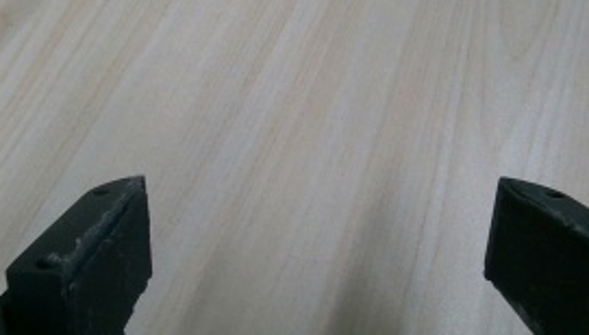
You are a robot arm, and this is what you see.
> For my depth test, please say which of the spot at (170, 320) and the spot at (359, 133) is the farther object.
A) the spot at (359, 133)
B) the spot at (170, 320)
A
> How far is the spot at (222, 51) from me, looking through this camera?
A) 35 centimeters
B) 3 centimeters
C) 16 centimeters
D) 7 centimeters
C
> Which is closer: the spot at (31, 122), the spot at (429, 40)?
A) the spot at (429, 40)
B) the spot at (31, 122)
B
